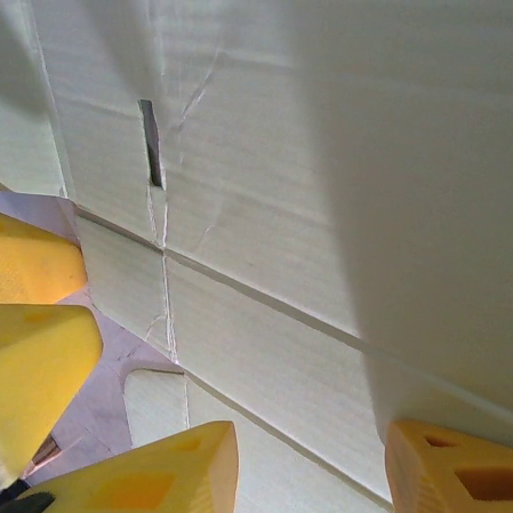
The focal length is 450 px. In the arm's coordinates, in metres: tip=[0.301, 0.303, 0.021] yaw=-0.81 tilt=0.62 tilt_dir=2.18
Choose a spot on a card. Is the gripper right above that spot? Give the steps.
Card: pixel (461, 173)
Spot straight below the gripper: (339, 418)
Gap right in the image ≈ 0.022 m
Gap up in the image ≈ 0.056 m
Image right, in the arm's axes = (cos(yaw), sin(yaw)) = (cos(-0.81), sin(-0.81)) = (0.689, -0.724)
Image up, in the arm's axes = (-sin(yaw), cos(yaw)) = (0.724, 0.689)
Move = gap right × image right + gap up × image up = 0.022 × (0.689, -0.724) + 0.056 × (0.724, 0.689) = (0.056, 0.023) m
New position = tip + move = (0.301, 0.303) + (0.056, 0.023) = (0.357, 0.326) m
Distance to move = √(0.056² + 0.023²) = 0.061 m
Lined up (within 0.02 m)? 0.061 ≥ 0.02, so no
